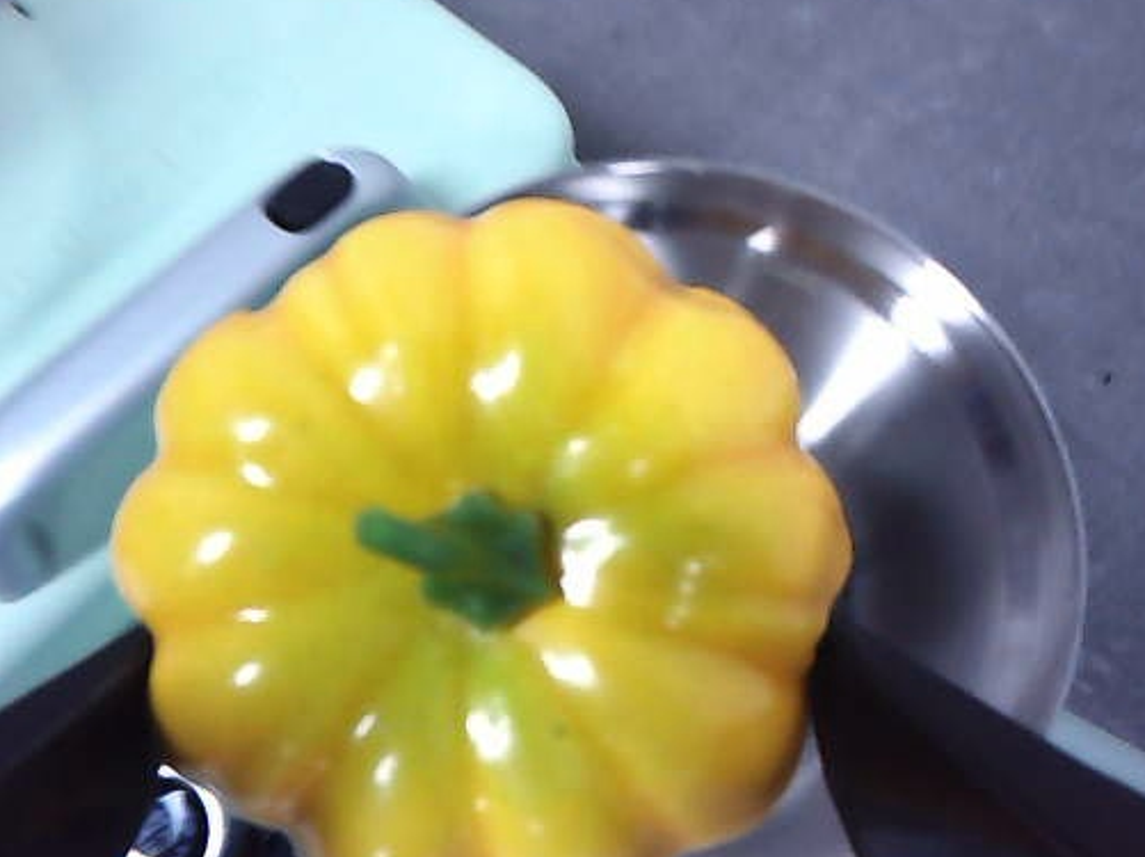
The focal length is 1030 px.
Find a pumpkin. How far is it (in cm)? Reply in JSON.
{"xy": [481, 554], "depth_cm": 10.0}
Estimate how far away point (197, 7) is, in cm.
32.2
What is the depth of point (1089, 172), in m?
0.390
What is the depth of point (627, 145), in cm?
40.4
